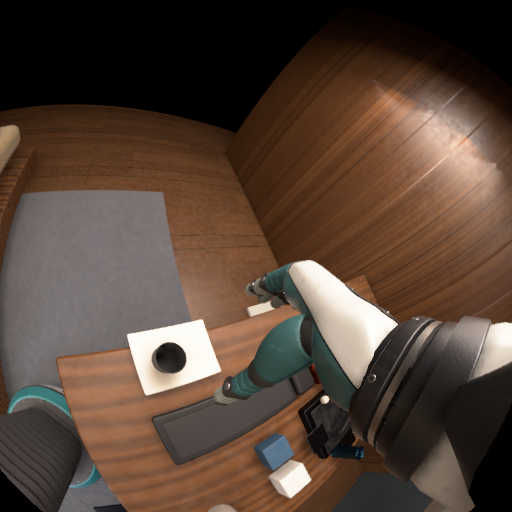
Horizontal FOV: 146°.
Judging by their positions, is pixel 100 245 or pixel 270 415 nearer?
pixel 270 415

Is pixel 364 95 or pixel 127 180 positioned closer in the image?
pixel 364 95

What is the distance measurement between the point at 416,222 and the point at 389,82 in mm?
1178

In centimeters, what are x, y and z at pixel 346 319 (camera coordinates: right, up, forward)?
(3.7, -2.6, 7.4)

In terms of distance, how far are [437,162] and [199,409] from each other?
173.7cm

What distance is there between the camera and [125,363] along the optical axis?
0.36 m

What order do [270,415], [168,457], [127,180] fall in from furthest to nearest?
[127,180] → [270,415] → [168,457]

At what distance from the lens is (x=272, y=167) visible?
2004mm

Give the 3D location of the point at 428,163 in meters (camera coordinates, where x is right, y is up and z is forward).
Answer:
(1.157, 0.620, 0.890)

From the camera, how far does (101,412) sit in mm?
260

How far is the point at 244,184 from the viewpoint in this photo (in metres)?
2.38

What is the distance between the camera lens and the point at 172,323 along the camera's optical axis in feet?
3.80

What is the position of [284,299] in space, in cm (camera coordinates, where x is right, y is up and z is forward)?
(3.1, -4.7, 21.3)

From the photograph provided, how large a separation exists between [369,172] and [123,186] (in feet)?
6.69

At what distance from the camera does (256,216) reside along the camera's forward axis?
2.25 m

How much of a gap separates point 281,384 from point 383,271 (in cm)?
112.6

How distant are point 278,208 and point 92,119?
2.71 meters

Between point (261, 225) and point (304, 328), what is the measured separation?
213.4cm

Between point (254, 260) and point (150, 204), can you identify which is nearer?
point (150, 204)

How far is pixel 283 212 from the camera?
1939 mm

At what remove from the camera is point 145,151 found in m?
1.81

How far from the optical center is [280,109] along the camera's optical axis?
5.995 feet

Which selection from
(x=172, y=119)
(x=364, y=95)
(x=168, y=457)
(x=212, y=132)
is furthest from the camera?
(x=212, y=132)
